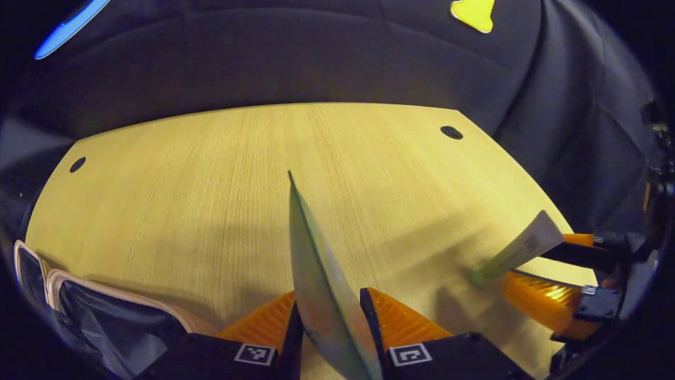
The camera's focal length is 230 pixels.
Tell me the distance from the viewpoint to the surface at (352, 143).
Estimated at 375 millimetres.
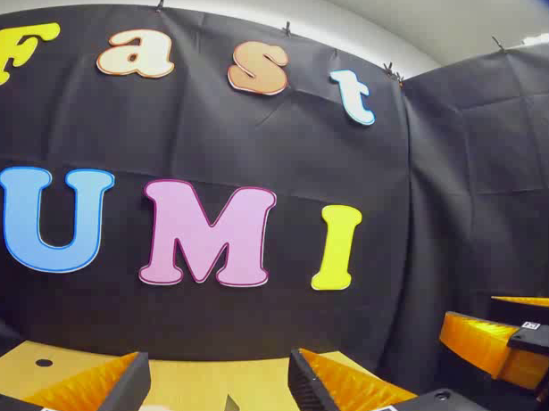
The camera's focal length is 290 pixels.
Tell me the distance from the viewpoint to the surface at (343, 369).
Estimated at 112 millimetres.
